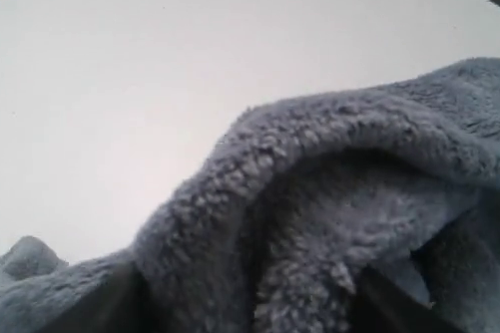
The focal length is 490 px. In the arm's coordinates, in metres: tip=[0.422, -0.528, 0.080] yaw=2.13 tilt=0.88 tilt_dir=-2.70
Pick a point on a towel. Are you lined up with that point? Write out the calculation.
Towel: at (320, 197)
Spot straight below the gripper: (245, 315)
Offset right in the picture: about 0.013 m
Offset up in the picture: about 0.019 m
Picture right, in the arm's axes = (cos(yaw), sin(yaw)) = (cos(2.13), sin(2.13)) = (-0.531, 0.848)
Picture up, in the arm's axes = (-sin(yaw), cos(yaw)) = (-0.848, -0.531)
Move = offset right * picture right + offset up * picture up = 0.013 * (-0.531, 0.848) + 0.019 * (-0.848, -0.531) = (-0.023, 0.001) m
Target = tip + move = (0.422, -0.528) + (-0.023, 0.001) = (0.399, -0.527) m
Length of the move = sqrt((-0.023)^2 + 0.001^2) = 0.023 m
Lined up (within 0.02 m)? 0.023 >= 0.02, so no
